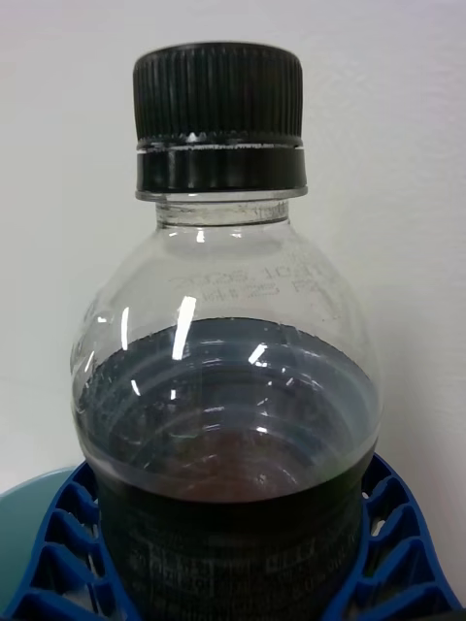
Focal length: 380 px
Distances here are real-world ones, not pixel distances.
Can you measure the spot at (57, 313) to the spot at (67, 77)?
~16.6 cm

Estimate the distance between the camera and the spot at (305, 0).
~17.5 cm

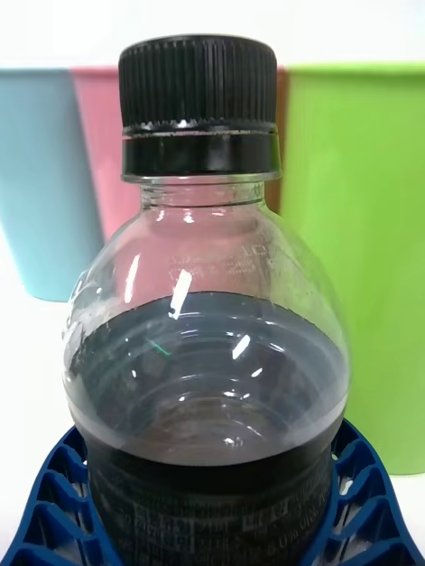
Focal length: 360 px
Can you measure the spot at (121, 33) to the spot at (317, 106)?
~32.2 cm

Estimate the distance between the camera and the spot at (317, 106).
~15.2 cm

